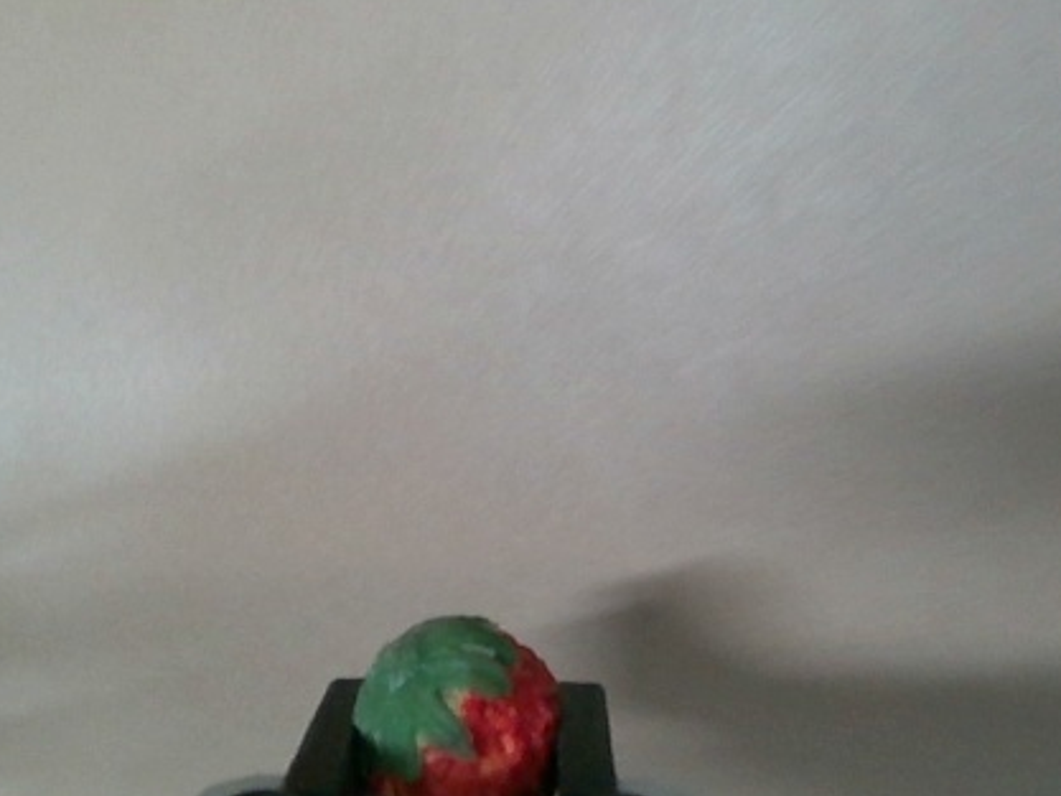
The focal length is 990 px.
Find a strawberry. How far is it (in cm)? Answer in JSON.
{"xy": [459, 698], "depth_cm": 13.6}
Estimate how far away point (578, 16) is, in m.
0.181
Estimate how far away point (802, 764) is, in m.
0.183
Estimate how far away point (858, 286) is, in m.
0.168
